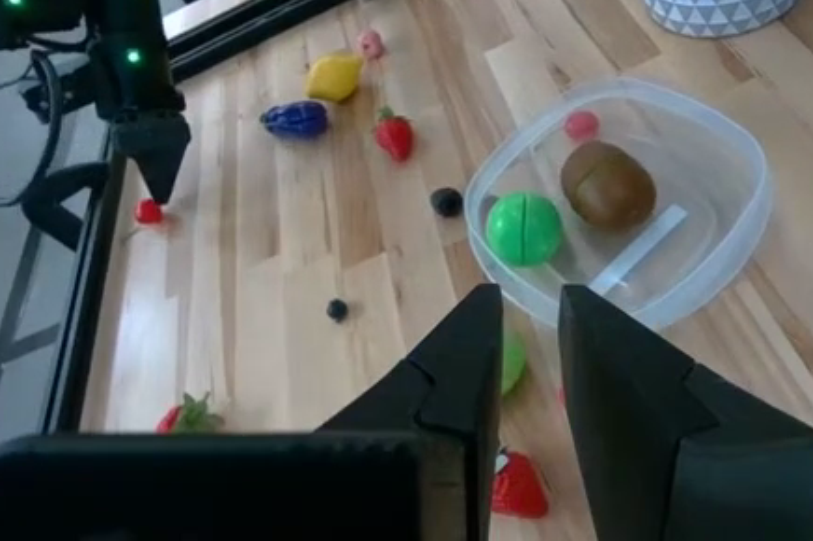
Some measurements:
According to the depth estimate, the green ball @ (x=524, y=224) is 37.6 centimetres from the camera.
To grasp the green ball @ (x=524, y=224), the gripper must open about 4.8 centimetres.
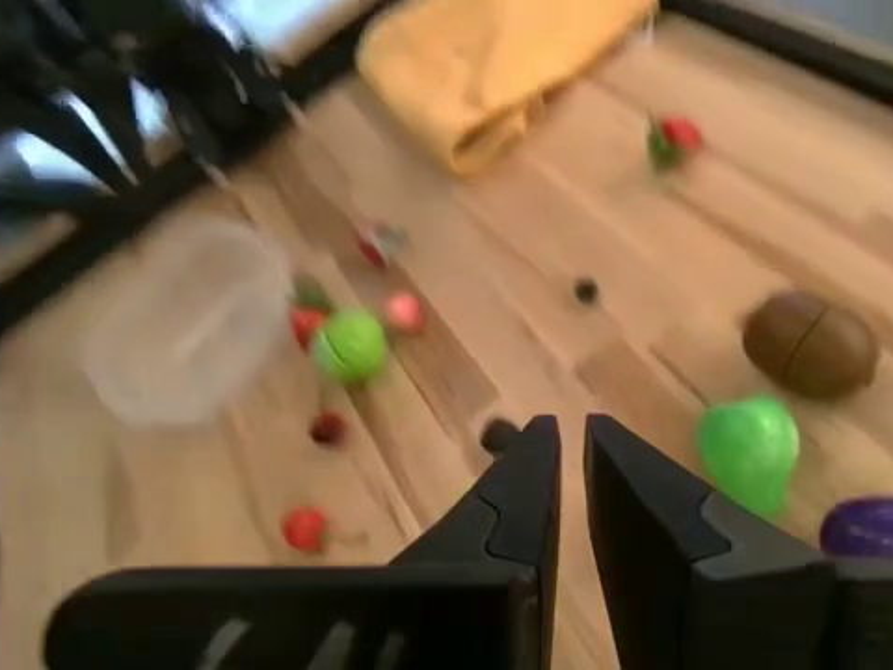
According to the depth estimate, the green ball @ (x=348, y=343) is 41.1 centimetres from the camera.
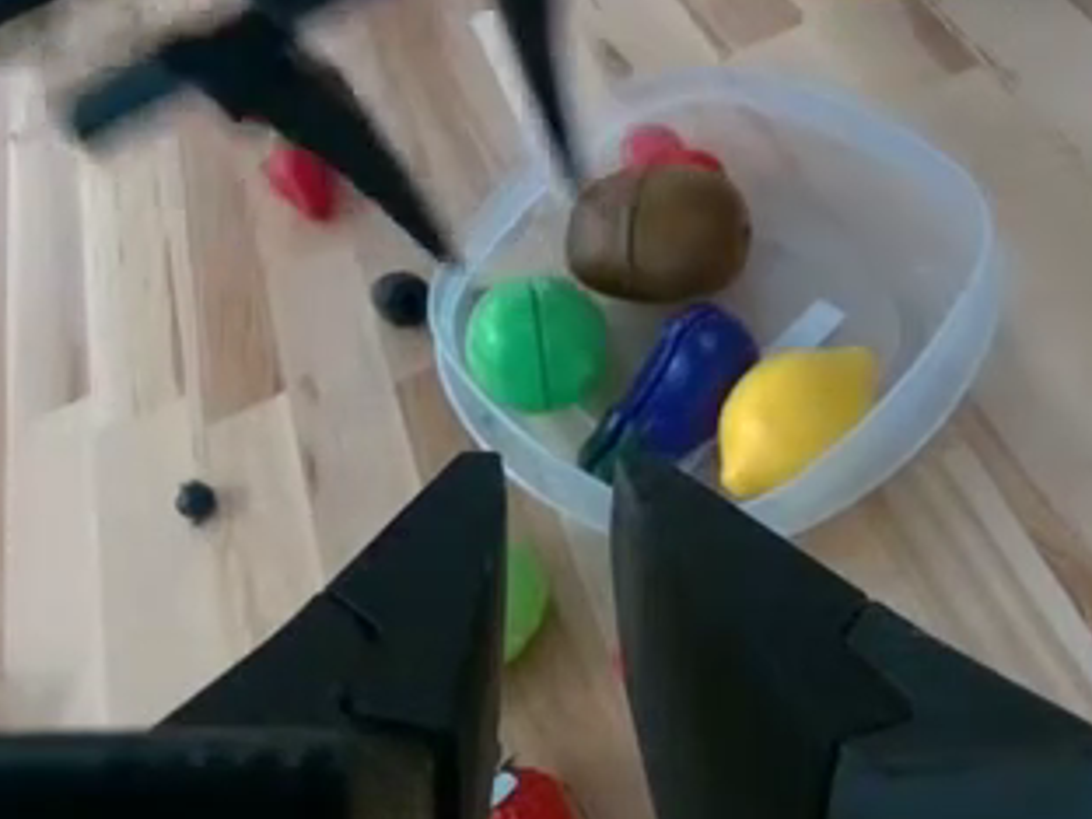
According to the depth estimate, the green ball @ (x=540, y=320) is 37.6 centimetres from the camera.
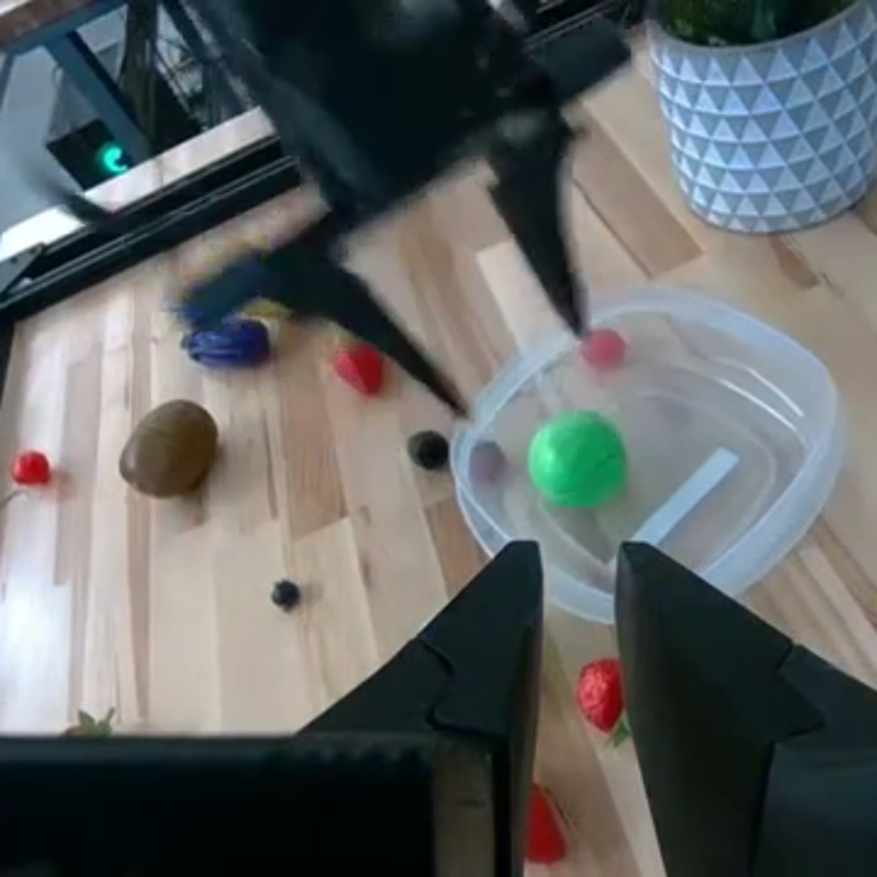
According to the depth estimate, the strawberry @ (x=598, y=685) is 33.1 centimetres from the camera.
